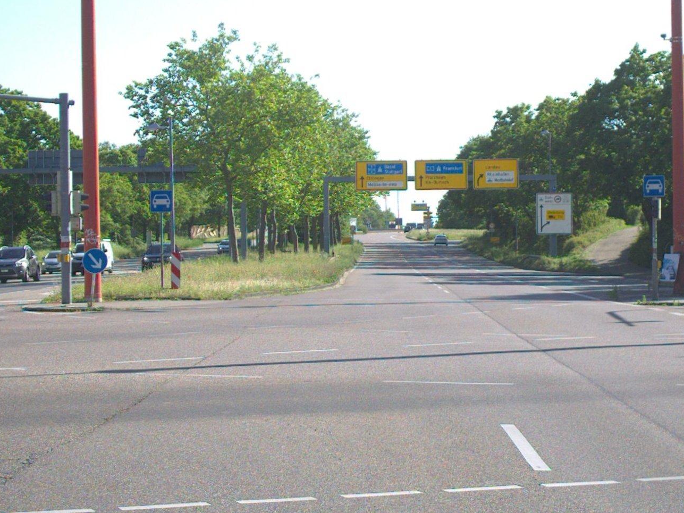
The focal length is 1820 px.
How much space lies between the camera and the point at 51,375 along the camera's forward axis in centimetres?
2126

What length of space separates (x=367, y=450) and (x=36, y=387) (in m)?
6.62

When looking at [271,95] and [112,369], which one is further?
[271,95]

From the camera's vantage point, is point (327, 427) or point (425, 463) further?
point (327, 427)

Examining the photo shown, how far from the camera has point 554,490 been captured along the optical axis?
11.7m

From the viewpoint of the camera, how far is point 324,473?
1247 cm

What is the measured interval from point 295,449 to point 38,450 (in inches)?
76.3

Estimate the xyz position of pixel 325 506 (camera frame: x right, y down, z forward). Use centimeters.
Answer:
(-10, 150, 1099)

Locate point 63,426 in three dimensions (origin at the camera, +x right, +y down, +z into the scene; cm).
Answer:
(-238, 144, 1554)

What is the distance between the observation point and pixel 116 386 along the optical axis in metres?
19.6

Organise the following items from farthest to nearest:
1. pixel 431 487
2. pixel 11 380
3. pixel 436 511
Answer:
pixel 11 380 > pixel 431 487 > pixel 436 511

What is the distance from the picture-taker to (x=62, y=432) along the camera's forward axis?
1490cm

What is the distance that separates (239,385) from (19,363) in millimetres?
4694

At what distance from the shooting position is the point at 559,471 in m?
12.6

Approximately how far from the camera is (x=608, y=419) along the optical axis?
52.8 feet

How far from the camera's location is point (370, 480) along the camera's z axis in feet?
39.6

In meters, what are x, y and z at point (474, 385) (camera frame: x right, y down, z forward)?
(1.45, 1.40, 19.89)

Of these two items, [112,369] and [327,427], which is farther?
[112,369]

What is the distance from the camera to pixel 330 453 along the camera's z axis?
1355 cm

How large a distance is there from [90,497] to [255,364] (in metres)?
11.8

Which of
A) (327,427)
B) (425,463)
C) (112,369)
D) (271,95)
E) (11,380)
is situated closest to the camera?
(425,463)

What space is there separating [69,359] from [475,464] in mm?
12275

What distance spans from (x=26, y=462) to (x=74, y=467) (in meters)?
0.39
